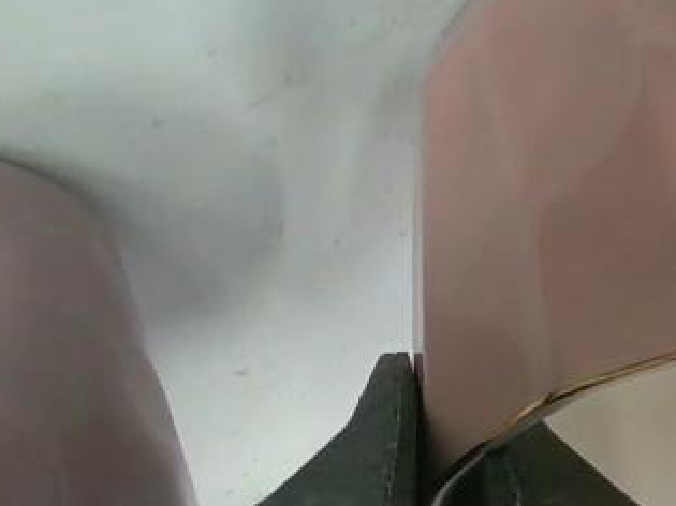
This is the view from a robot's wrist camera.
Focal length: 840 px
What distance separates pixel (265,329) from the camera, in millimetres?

260

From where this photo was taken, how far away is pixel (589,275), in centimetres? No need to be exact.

10

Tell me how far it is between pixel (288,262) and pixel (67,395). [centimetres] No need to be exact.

10

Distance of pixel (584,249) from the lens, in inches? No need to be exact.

4

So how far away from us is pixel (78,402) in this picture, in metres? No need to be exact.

0.14

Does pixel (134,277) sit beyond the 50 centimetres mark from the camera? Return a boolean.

false

